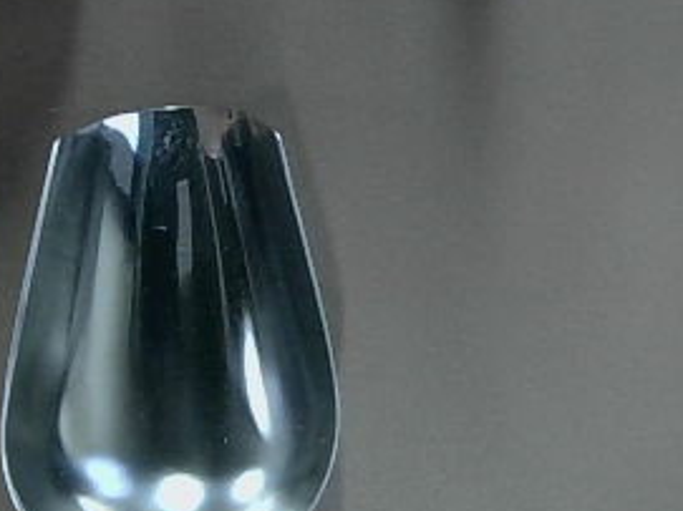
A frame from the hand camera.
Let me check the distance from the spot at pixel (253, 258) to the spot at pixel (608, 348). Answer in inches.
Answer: Close to 4.7in.
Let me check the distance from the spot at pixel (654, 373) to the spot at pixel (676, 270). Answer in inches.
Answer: Close to 1.4in.
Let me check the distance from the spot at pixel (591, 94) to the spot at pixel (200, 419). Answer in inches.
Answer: Close to 6.4in.
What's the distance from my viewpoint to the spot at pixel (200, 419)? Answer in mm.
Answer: 358mm or so.
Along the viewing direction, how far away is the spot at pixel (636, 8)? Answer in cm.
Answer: Roughly 37.8cm from the viewpoint.
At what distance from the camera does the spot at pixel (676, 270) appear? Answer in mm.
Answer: It's about 378mm away.
